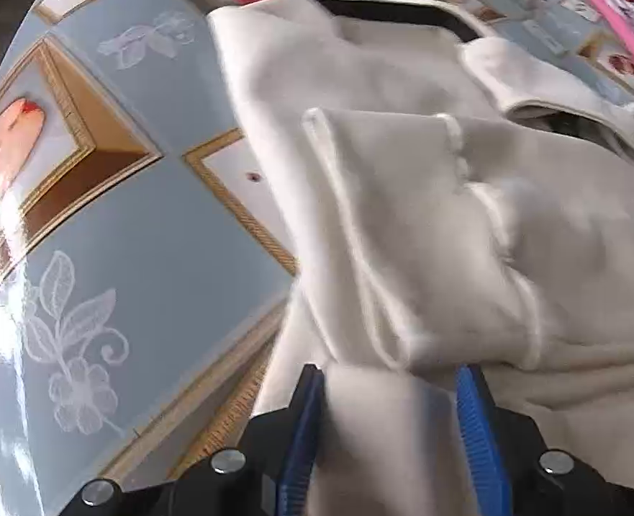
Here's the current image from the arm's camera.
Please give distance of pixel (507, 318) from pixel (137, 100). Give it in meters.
0.179 m

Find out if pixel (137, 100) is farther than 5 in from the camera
yes

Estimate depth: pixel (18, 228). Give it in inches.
5.5 in

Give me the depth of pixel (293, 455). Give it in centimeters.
8.0 cm

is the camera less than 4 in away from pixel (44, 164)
no

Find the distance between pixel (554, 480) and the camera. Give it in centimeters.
6.3 cm

